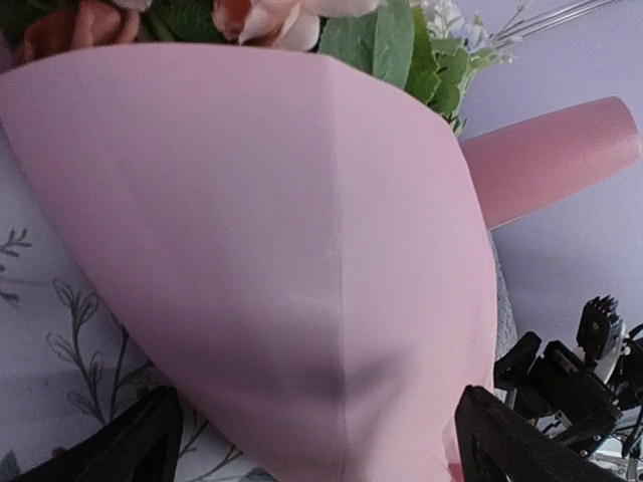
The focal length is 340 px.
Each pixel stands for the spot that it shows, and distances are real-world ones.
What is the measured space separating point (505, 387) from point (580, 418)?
0.089m

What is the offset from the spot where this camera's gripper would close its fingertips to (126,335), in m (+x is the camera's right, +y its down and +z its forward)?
(-0.062, -0.020, 0.000)

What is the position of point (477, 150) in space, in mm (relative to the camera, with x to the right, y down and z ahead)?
(192, -104, 375)

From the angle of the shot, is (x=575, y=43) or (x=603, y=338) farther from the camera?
(x=575, y=43)

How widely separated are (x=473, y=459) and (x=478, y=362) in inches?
3.80

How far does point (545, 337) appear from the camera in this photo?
0.694m

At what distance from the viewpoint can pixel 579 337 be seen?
0.785ft

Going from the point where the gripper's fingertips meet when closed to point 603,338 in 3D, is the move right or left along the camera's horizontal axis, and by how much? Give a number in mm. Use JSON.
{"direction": "right", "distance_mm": 241}

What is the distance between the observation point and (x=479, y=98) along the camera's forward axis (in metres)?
0.739

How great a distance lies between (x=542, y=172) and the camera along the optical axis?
33.2 cm

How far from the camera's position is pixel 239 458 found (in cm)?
10.8

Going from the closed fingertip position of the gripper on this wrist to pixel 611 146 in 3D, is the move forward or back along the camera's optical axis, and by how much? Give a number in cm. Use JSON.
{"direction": "forward", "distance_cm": 19.0}

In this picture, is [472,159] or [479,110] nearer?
[472,159]

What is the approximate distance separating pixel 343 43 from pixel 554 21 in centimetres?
87.1

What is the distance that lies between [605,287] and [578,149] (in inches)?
20.60

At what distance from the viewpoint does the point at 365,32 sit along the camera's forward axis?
0.317ft

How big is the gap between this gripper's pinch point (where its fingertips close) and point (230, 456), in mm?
46

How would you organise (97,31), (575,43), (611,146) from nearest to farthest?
(97,31) → (611,146) → (575,43)

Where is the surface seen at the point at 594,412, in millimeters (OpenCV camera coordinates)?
(243, 155, 206)

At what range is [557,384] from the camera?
263 millimetres

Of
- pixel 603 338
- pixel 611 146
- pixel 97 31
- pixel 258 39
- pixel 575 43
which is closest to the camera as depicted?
pixel 97 31

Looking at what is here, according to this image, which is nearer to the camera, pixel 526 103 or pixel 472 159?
pixel 472 159

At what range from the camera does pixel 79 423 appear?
72mm

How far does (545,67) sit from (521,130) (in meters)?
0.501

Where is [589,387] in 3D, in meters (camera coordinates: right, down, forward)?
(0.246, 0.137, 0.223)

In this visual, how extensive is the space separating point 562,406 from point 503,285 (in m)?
0.463

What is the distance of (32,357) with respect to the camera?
0.068m
